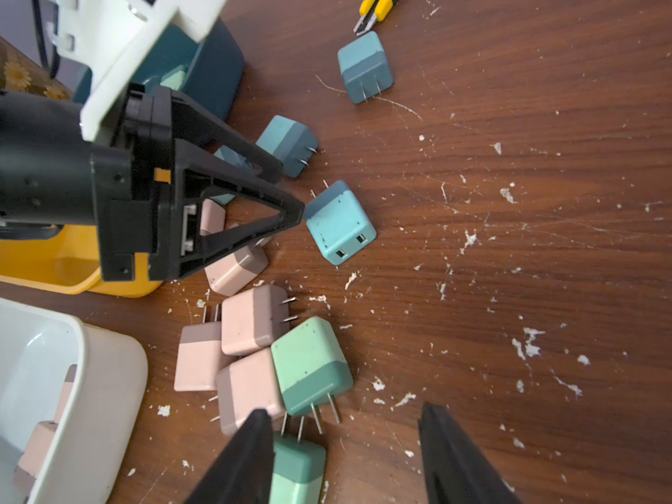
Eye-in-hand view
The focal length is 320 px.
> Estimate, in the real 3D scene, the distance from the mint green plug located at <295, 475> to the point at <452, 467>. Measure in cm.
14.8
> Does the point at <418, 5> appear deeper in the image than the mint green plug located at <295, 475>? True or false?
true
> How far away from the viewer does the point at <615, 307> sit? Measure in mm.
174
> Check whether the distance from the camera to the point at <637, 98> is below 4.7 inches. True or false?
false
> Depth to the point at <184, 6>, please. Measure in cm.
13.6
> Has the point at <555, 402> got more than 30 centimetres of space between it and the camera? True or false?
false
